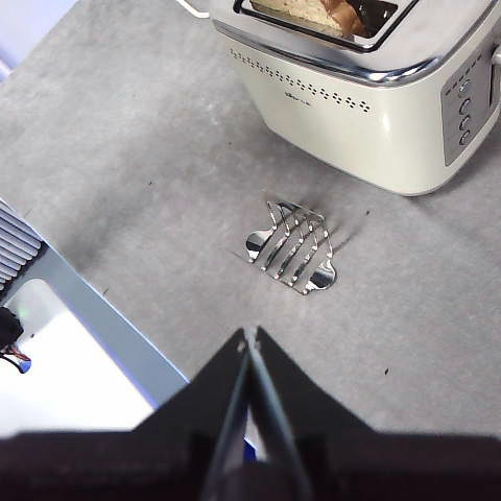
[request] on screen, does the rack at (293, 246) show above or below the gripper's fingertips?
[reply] above
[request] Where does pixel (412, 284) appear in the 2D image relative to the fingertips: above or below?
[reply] above
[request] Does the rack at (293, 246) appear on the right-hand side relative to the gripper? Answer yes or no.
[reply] yes
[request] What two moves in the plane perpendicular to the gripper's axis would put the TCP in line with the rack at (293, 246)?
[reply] right 46mm / down 108mm
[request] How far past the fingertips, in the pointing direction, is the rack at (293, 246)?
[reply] 365mm
